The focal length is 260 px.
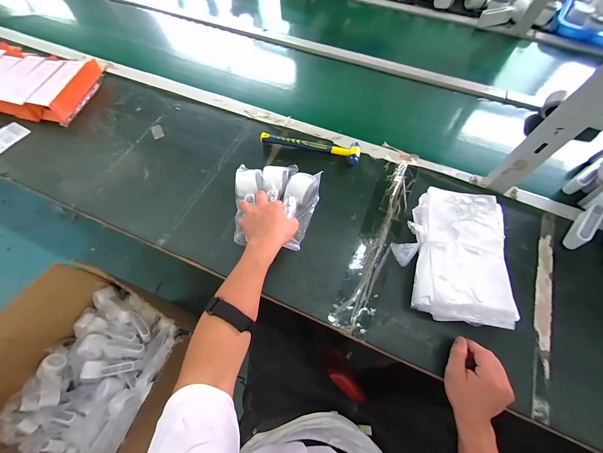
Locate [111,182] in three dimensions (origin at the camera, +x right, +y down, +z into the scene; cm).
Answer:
(-44.6, -10.4, 60.6)

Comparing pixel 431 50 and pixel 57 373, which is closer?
pixel 57 373

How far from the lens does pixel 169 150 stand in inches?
25.78

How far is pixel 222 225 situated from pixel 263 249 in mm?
177

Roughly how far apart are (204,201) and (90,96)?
1.722 ft

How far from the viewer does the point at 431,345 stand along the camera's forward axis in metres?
0.443

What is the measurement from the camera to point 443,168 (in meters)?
0.621

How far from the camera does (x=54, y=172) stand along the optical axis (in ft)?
1.998

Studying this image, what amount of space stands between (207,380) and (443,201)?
1.638ft

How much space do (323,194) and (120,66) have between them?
77.0 cm

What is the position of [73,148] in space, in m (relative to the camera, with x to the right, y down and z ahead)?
(-0.569, -0.195, 0.643)

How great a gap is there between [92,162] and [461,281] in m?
0.835

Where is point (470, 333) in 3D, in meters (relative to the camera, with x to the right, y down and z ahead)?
(0.292, 0.184, 0.444)

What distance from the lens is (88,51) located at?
813 millimetres

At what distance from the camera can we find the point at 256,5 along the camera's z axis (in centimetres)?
154.9

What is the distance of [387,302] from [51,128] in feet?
3.057

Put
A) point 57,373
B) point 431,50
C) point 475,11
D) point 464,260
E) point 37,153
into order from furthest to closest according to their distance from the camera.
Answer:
point 431,50, point 475,11, point 57,373, point 37,153, point 464,260

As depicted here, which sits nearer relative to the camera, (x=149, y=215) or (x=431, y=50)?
(x=149, y=215)

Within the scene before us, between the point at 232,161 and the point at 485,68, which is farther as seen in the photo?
the point at 485,68

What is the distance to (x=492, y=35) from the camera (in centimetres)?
89.7

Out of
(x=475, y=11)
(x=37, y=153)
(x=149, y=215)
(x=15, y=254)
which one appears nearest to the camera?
(x=149, y=215)

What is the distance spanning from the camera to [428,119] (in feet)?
2.684

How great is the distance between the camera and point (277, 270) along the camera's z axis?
51.1 cm
